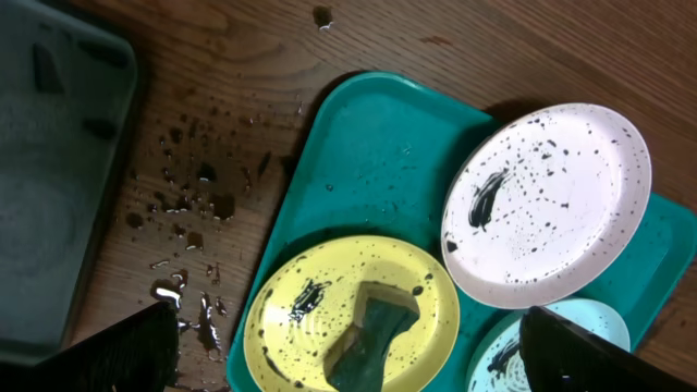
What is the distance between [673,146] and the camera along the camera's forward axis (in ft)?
1.105

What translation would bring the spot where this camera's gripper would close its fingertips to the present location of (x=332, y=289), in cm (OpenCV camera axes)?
(-1.3, 4.5, 20.8)

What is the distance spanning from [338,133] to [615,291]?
34.3 centimetres

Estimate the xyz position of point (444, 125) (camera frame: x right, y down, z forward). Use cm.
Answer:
(7.6, -5.7, 28.2)

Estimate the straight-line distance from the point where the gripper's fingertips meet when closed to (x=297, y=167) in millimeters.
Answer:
175

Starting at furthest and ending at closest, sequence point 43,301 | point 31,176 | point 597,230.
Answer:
point 597,230
point 43,301
point 31,176

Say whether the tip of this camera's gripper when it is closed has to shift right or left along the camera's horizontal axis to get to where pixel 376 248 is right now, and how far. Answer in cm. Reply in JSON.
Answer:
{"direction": "right", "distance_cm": 2.4}

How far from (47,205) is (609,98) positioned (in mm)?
450

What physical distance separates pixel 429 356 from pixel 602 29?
1.062 feet

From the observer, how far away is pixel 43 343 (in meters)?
0.267

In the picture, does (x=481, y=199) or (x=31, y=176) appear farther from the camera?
(x=481, y=199)

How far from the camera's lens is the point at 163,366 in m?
0.088

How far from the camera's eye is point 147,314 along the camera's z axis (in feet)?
0.273

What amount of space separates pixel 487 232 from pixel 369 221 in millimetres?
106

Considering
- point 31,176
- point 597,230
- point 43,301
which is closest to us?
point 31,176

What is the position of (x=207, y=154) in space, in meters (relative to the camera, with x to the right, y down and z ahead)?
(-0.103, -0.031, 0.256)

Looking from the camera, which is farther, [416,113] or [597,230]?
[597,230]

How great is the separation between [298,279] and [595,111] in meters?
0.265

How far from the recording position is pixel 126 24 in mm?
224

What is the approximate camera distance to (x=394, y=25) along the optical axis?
25.6cm

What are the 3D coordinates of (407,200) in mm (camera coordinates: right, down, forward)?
(49, 3, 295)

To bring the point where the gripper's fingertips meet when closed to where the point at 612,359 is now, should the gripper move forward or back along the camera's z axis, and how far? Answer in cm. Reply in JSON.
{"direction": "back", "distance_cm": 3.0}

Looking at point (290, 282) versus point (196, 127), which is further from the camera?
point (290, 282)

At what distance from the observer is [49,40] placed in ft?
0.699

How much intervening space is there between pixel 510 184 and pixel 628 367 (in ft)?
0.820

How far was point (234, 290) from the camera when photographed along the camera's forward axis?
0.291 meters

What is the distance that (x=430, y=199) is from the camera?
0.979 ft
